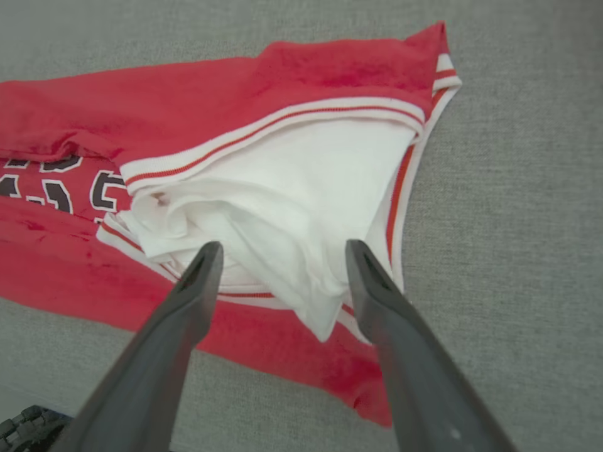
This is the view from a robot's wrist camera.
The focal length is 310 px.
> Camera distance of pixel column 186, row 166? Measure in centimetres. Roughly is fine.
16
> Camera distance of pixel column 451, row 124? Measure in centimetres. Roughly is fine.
16
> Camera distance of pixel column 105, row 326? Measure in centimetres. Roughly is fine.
18
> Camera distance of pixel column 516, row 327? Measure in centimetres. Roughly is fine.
14
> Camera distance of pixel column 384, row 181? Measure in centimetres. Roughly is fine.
14
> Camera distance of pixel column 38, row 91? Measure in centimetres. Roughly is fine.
19
